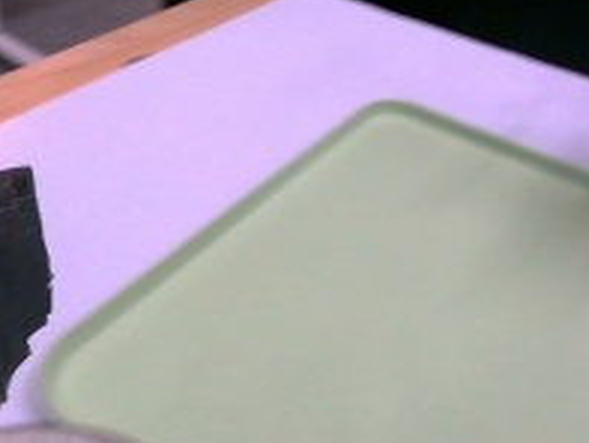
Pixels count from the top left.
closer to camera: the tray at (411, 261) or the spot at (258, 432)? Looking at the tray at (411, 261) and the spot at (258, 432), what sits nearer the lens is the spot at (258, 432).
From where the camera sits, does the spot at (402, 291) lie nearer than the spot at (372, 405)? Nope.
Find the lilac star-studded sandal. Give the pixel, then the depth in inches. I don't see the lilac star-studded sandal anywhere in the frame.
